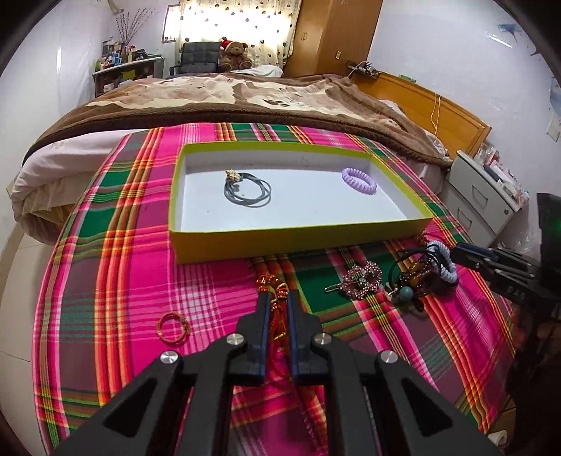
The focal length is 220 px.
<question>Please tell me the depth of the pink rhinestone clip as seen from the camera.</question>
<answer>16.6cm.</answer>
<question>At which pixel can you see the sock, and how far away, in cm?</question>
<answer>Not in the image.</answer>
<question>Could you estimate how far the spot at pixel (x=144, y=104) is from the camera?</question>
<answer>54.4cm.</answer>
<question>How far from the camera would you say the shallow yellow-green box at (x=298, y=240) is?</question>
<answer>16.6cm.</answer>
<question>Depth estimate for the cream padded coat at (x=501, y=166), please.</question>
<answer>No cream padded coat in this image.</answer>
